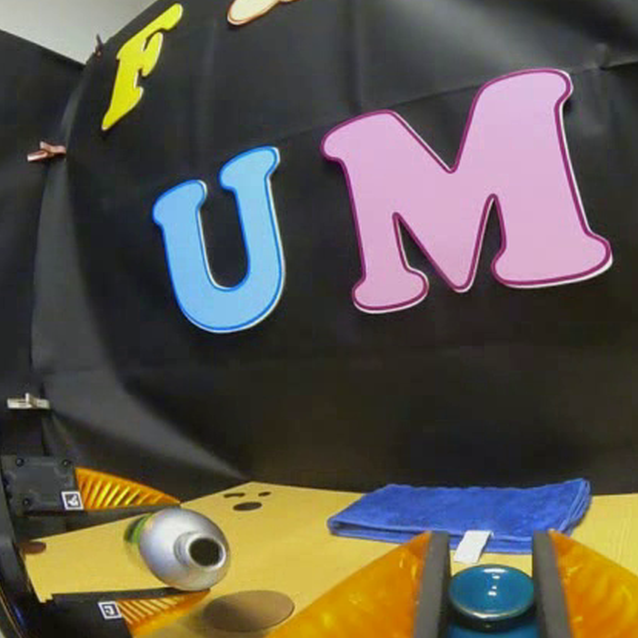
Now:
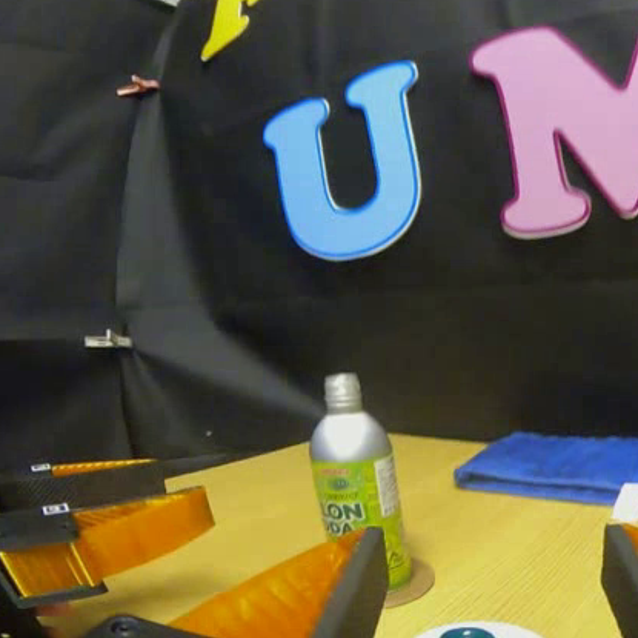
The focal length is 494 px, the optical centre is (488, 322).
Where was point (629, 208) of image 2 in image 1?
[461, 284]
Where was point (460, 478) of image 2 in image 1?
[333, 527]
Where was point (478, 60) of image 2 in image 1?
[329, 146]
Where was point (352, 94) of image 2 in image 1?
[225, 177]
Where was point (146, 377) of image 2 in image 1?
[65, 436]
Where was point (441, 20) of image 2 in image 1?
[302, 101]
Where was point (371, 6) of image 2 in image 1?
[244, 84]
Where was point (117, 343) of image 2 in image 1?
[36, 405]
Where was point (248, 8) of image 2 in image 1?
[143, 78]
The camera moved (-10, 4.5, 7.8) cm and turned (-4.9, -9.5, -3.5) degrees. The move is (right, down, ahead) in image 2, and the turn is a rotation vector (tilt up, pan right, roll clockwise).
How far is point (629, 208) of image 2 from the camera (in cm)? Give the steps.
Same point in image 1: (461, 284)
Lens distortion: too large to triangulate
Depth ≈ 59.7 cm
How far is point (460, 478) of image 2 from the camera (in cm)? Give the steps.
Same point in image 1: (333, 527)
Lens distortion: too large to triangulate
Depth ≈ 63.1 cm
